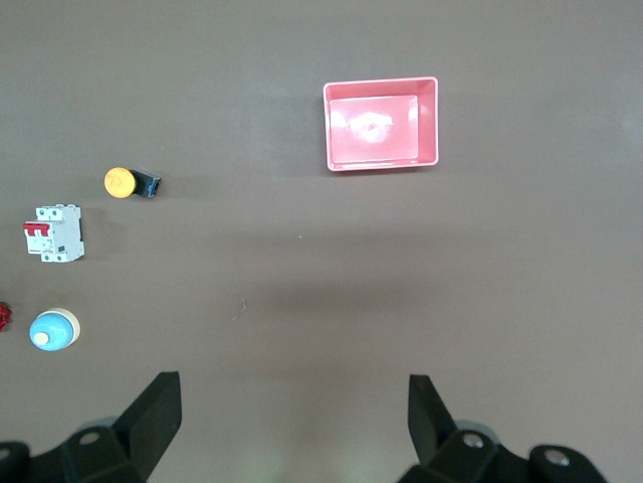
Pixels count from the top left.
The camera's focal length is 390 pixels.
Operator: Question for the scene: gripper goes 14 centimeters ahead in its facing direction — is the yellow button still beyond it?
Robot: yes
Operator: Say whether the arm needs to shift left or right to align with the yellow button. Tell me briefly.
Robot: The yellow button? left.
